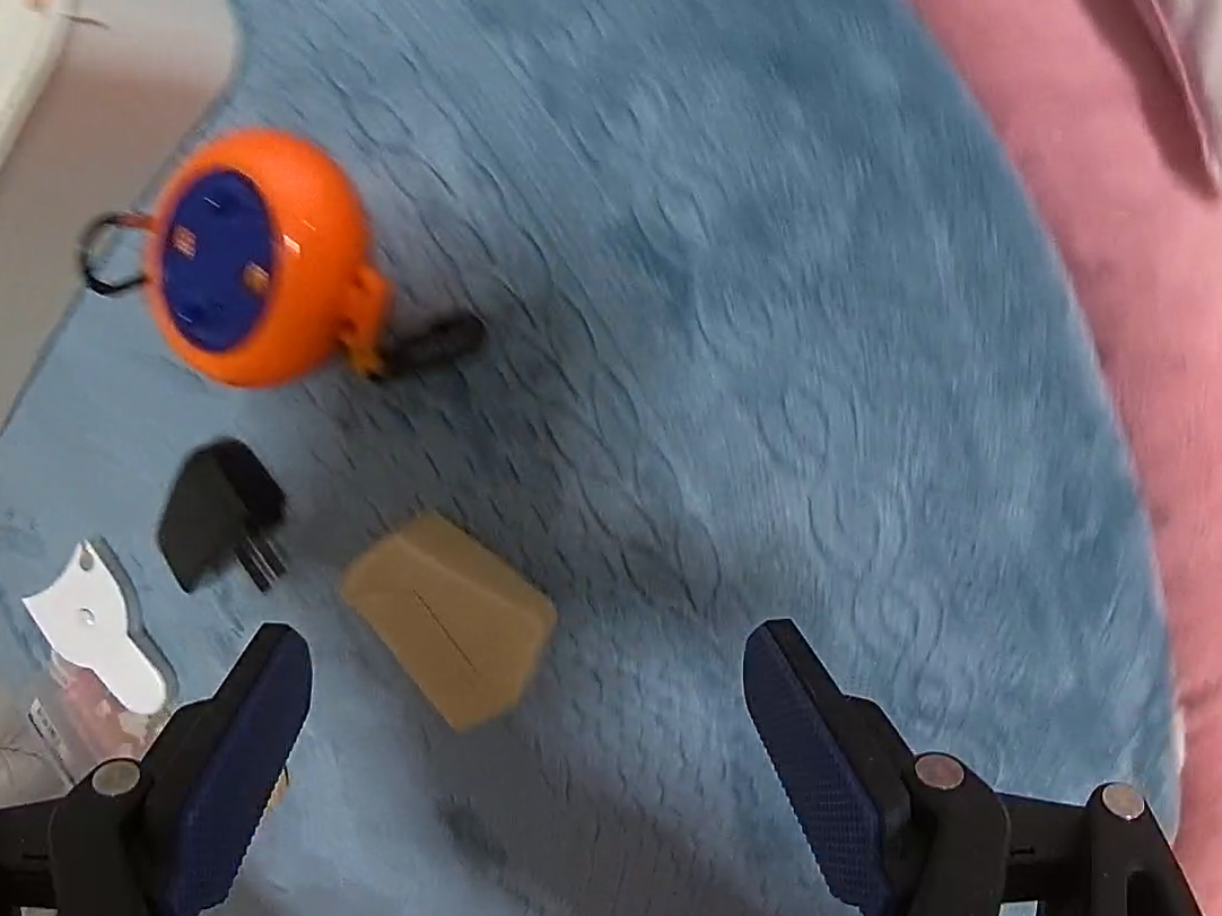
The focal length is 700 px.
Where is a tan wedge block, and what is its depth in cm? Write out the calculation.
Pixel: (453, 631)
Endpoints: (390, 533), (523, 692)
Span in the image = √((523 − 390)² + (692 − 533)²) = 207 px
Real span ≈ 5.7 cm
Depth = focal length × real span / span in the image = 700 × 5.7 / 207 = 19.3 cm
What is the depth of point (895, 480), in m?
0.141
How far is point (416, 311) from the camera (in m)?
0.178
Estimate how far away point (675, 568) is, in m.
0.167
